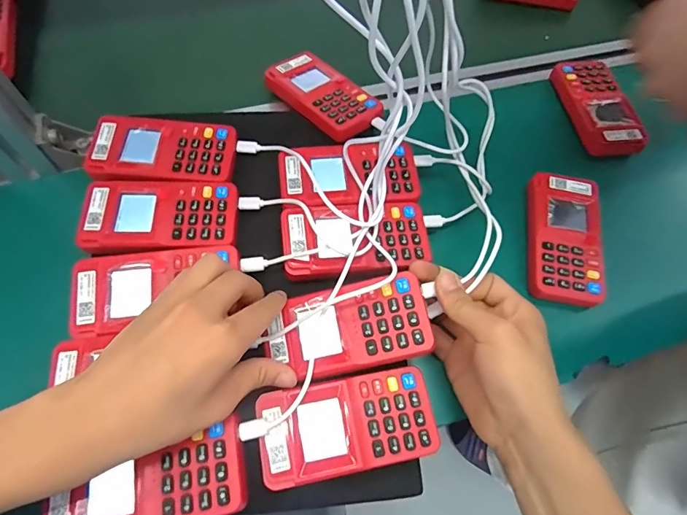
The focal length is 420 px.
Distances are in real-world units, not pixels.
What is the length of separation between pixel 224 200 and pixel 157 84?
12.70 inches

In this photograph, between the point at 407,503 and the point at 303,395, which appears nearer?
the point at 303,395

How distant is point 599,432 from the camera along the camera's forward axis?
2.002 ft

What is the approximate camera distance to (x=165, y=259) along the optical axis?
32.3 centimetres

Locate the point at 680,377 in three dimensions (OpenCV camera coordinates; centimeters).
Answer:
(35.9, 12.8, 45.3)

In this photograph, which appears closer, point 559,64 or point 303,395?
point 303,395

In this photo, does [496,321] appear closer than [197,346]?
No

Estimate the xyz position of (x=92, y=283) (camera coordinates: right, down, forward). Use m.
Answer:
(-0.185, 0.019, 0.313)

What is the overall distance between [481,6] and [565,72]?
0.16 m

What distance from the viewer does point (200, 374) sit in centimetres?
23.2

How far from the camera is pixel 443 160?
0.39 meters

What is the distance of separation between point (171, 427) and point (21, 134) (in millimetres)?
294

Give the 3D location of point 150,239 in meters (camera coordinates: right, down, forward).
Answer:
(-0.151, -0.014, 0.332)

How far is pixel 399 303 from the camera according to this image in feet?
1.00

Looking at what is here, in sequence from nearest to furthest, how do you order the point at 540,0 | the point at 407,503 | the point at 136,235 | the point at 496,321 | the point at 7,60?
the point at 496,321 → the point at 136,235 → the point at 7,60 → the point at 540,0 → the point at 407,503

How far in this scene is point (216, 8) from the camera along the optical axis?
21.66 inches

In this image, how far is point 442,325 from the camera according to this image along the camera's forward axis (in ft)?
1.11

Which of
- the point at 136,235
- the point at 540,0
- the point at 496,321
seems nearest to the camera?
the point at 496,321

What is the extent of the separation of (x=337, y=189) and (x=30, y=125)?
0.27 meters

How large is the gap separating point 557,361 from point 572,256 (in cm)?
9.1

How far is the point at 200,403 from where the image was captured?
0.24 m

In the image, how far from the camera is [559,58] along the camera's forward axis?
47.1 cm

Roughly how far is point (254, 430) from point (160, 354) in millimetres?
89
